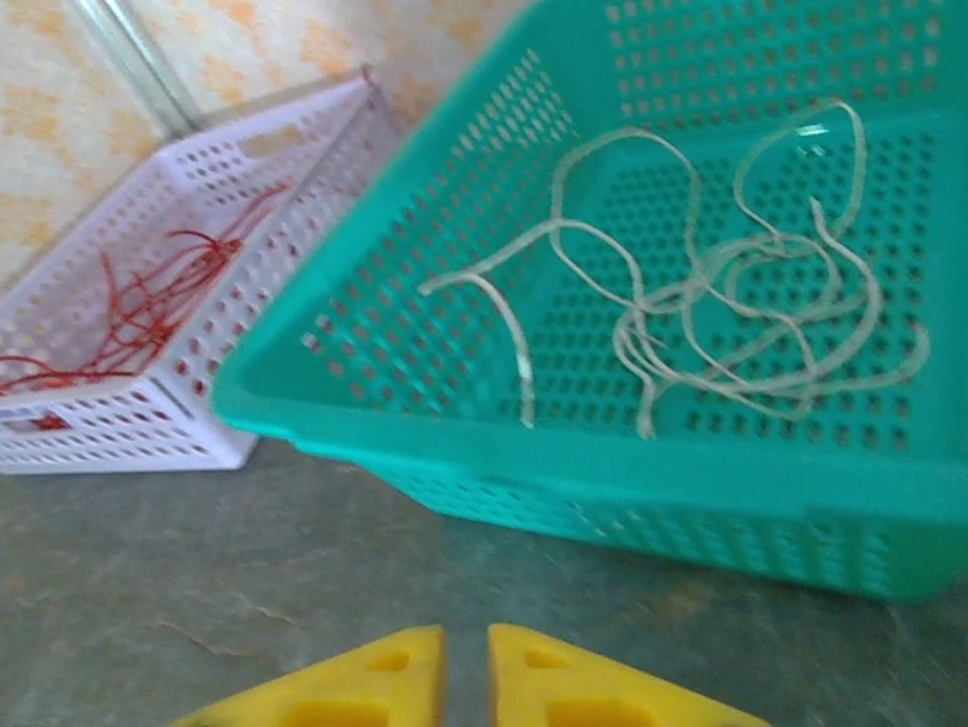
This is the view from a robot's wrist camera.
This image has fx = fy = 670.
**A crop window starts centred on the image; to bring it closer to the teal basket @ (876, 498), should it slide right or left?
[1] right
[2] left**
1

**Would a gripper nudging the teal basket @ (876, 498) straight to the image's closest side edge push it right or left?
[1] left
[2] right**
2

